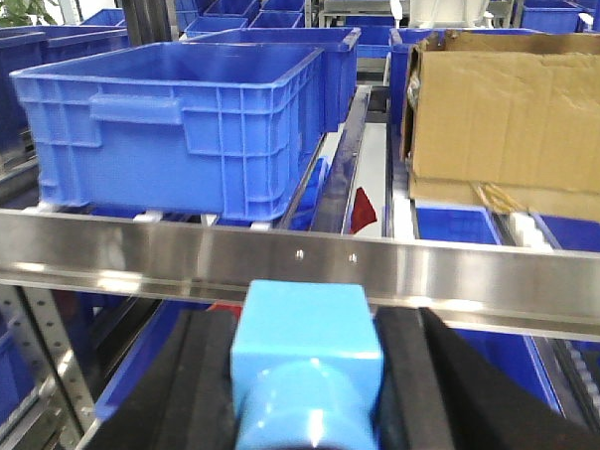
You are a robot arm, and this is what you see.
**Question:** Quick one: depth of the point at x=585, y=144 (centimeters)? A rough figure will do. Digits only.
**Answer:** 57

**Question:** Point to a bright blue block.
**Answer:** x=303, y=322

**Question:** Where in the image do you see a blue bin, and how far from the camera (in centimeters)?
**Answer:** x=175, y=119, 55 cm

**Question:** Locate a steel shelf rail and estimate the distance from the camera (centimeters).
**Answer:** x=284, y=255, 55 cm

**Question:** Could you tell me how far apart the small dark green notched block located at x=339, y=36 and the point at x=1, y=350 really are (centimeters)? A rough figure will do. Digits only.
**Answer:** not in this picture

